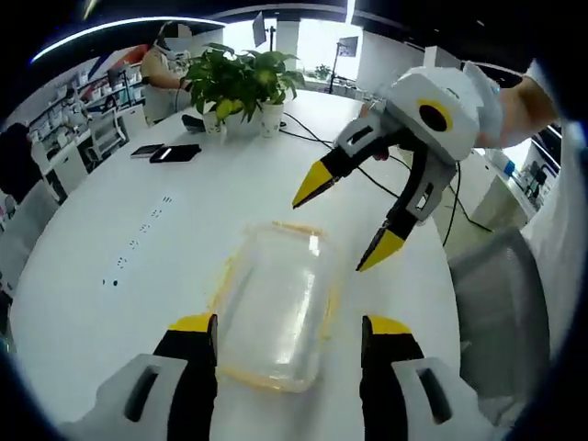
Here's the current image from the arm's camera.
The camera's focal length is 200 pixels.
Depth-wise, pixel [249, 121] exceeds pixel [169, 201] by 17.0 cm.
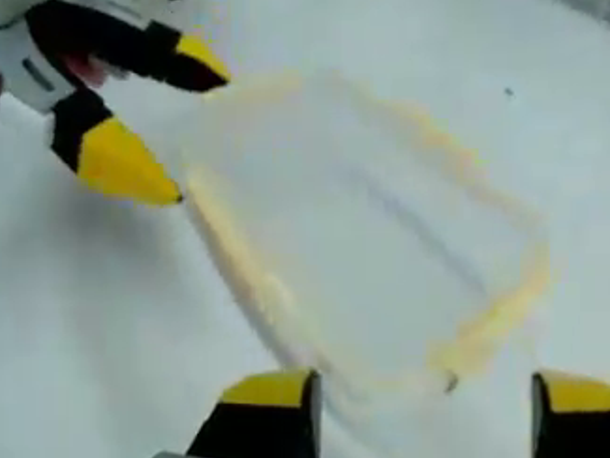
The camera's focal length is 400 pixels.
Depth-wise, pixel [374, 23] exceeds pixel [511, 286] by 25.6 cm.
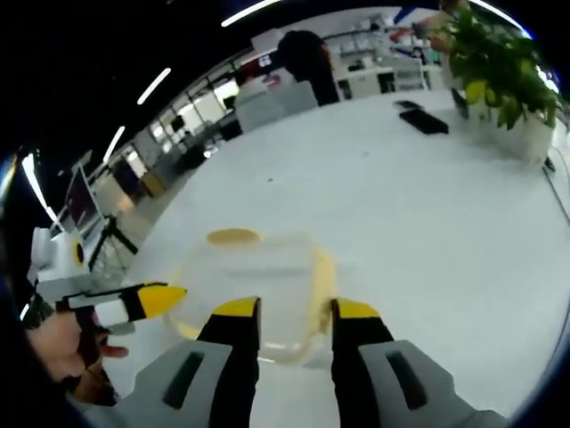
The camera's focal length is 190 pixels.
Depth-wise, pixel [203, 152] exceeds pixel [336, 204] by 403.5 cm.
